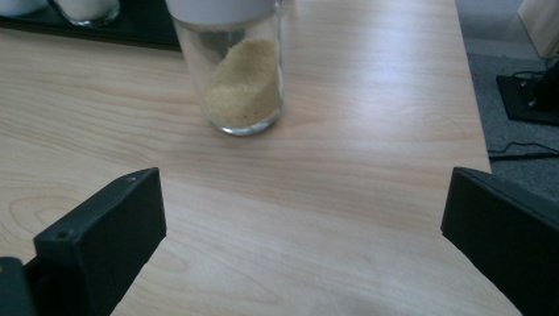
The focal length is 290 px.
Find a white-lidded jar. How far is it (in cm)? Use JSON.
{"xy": [227, 29], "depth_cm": 14.2}
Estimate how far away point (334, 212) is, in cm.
16.1
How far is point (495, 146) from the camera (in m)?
1.06
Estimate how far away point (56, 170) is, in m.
0.19
